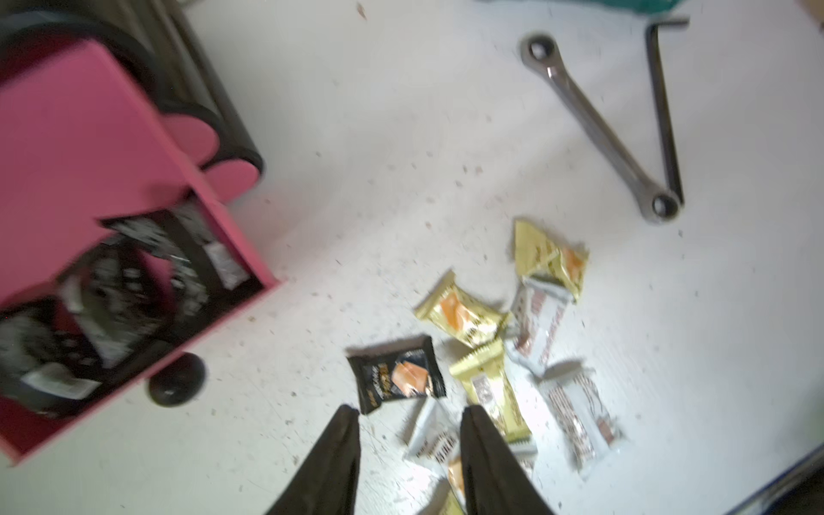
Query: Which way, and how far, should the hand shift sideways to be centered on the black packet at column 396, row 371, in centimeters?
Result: 1.3 cm left
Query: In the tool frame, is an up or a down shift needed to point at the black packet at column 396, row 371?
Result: down
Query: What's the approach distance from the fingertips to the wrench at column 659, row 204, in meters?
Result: about 0.217 m
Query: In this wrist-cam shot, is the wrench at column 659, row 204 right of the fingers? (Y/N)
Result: Y
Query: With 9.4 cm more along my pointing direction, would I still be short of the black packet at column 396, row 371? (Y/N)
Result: Y
